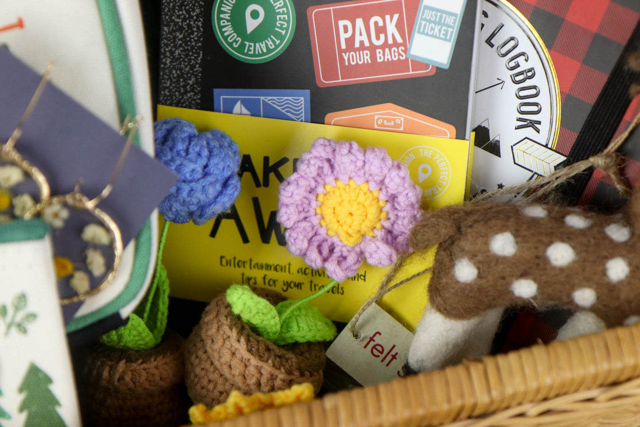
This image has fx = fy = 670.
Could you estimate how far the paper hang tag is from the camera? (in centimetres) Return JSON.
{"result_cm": 28}

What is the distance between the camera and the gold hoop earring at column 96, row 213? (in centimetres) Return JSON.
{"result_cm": 20}

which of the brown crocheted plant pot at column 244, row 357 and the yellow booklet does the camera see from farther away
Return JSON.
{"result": "yellow booklet"}

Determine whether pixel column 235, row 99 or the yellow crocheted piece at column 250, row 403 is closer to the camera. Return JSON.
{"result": "yellow crocheted piece at column 250, row 403"}

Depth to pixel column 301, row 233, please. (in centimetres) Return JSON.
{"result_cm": 25}

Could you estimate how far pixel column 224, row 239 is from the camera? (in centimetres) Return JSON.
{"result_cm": 29}

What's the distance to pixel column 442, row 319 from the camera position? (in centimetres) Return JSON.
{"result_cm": 24}

